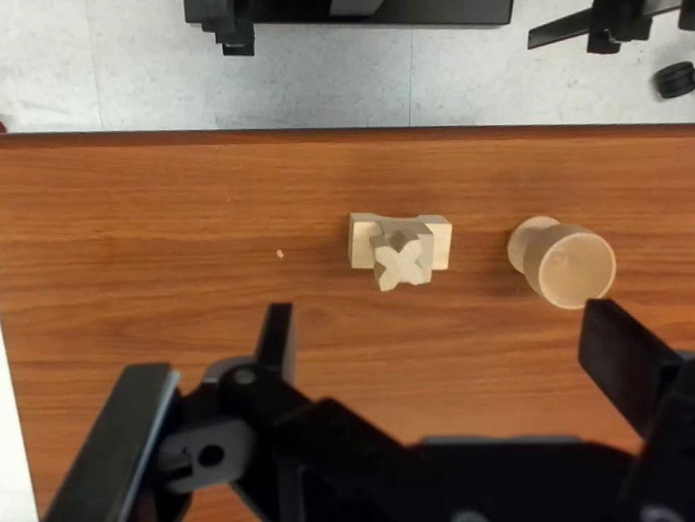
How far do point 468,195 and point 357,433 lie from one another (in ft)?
0.935

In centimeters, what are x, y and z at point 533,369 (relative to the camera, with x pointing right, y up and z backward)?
(13.8, -8.1, -39.4)

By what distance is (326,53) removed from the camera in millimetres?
1008

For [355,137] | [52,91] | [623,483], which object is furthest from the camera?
[52,91]

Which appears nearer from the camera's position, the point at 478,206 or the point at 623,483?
the point at 623,483

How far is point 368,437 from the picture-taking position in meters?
0.088

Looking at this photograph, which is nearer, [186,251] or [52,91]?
[186,251]

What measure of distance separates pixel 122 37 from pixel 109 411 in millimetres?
1050

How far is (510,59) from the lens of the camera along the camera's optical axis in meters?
1.023

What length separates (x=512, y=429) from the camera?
16.08 inches

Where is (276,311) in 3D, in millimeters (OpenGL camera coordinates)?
(-20, -14, -147)

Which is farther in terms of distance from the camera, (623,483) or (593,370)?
(593,370)

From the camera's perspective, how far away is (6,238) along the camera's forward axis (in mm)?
339

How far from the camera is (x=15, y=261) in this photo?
1.127ft

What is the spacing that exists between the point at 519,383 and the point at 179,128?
0.861 metres

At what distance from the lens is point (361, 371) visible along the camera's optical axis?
0.384m

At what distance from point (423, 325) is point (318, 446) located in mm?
297

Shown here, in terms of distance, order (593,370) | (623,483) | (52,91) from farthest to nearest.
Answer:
(52,91)
(593,370)
(623,483)

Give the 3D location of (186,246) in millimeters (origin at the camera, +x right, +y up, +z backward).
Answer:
(-105, 10, -349)

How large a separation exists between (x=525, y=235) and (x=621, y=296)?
96mm

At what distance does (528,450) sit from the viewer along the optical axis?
3.72 inches

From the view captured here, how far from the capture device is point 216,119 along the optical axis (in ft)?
3.403

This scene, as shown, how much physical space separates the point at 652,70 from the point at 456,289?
92.8 cm
